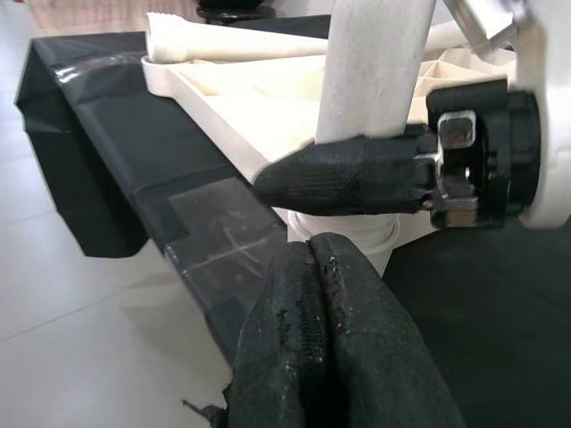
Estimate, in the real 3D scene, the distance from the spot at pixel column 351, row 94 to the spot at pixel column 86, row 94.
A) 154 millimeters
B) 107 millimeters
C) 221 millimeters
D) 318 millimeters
D

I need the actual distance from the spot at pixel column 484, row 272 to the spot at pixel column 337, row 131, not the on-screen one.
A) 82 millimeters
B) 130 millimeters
B

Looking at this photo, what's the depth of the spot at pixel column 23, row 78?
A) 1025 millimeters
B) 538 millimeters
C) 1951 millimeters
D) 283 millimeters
B

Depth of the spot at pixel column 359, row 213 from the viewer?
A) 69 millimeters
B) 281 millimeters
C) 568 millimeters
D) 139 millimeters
D

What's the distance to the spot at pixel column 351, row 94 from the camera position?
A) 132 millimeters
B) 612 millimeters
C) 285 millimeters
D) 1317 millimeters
A

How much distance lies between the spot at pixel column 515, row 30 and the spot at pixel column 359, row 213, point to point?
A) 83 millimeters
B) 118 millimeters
A

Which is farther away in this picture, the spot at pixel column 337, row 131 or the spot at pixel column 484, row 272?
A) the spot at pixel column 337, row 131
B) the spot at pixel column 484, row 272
B

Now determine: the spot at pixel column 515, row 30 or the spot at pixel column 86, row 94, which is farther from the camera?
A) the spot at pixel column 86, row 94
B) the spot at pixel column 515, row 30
A

